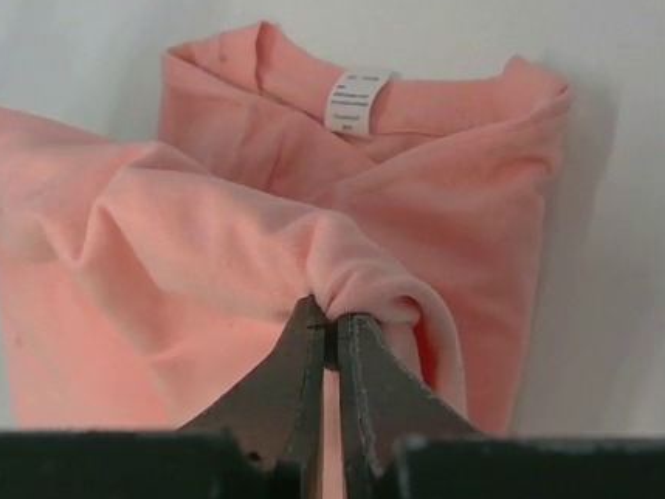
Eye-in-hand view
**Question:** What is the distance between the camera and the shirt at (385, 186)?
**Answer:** About 0.264 metres.

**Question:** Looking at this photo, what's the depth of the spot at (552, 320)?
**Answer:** 0.254 metres, roughly.

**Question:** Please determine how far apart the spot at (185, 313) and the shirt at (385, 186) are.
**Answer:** About 0.101 metres apart.

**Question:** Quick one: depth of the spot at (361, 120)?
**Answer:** Close to 0.298 metres.

